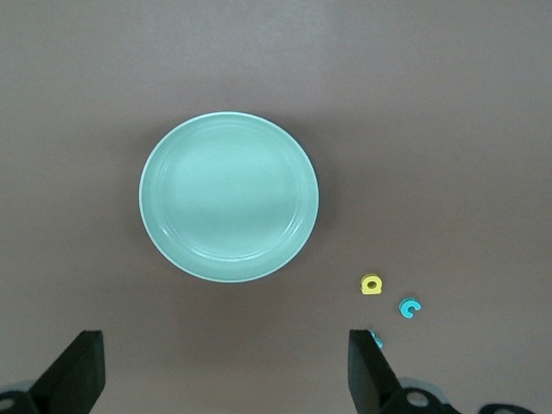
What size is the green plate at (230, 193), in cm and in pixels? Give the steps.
True span: about 19.8 cm
Edge pixels: (139, 197), (318, 197)
Span in the image = 318 - 139 = 179 px
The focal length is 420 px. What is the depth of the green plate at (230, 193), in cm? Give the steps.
Distance = focal length * true span / span in the image = 420 * 19.8 / 179 = 46.5 cm
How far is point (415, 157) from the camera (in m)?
0.476
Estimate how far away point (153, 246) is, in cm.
50.1
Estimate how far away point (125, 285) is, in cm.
51.5
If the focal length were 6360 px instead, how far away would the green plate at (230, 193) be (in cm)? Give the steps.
Distance = focal length * true span / span in the image = 6360 * 19.8 / 179 = 703.5 cm
